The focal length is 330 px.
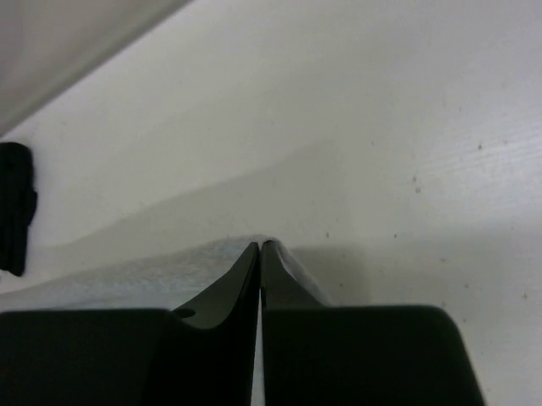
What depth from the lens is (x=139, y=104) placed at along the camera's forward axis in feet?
1.296

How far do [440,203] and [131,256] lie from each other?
13.26 inches

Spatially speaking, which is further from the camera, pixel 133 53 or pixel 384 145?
pixel 133 53

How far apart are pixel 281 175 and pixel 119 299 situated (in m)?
0.270

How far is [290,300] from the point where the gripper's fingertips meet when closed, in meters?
0.067

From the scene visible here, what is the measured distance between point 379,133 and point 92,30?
1.277 ft

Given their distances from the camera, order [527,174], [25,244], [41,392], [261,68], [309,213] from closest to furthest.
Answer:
[41,392]
[527,174]
[309,213]
[261,68]
[25,244]

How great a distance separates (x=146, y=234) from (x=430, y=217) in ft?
0.983

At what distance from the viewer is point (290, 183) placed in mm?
285

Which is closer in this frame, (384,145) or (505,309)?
(505,309)

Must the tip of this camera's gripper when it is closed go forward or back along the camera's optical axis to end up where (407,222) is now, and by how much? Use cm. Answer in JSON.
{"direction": "forward", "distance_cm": 8.6}

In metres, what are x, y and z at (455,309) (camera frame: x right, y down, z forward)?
(0.121, 0.069, 0.219)

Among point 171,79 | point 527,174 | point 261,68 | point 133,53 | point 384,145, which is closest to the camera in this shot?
point 527,174

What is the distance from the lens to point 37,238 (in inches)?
20.70

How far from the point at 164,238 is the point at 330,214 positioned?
0.196 m

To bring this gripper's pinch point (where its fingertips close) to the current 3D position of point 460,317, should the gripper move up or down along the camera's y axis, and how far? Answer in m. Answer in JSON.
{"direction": "down", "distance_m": 0.054}

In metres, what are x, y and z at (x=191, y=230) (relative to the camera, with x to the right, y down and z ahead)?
(-0.084, 0.025, 0.345)

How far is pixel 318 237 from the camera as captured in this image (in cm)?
27.1

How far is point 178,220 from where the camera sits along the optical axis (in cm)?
35.6

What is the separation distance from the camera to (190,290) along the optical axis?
345 mm

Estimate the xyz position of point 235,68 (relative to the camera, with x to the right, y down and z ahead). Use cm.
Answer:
(-3.5, -13.3, 31.9)

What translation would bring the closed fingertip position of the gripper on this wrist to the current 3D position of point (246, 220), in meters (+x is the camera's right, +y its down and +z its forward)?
(-0.020, -0.006, 0.160)

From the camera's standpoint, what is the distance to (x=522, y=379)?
0.654 ft

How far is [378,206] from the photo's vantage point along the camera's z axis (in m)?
0.246

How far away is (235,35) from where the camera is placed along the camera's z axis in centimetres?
32.0

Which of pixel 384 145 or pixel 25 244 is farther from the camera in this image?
pixel 25 244

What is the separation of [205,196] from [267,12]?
7.17 inches
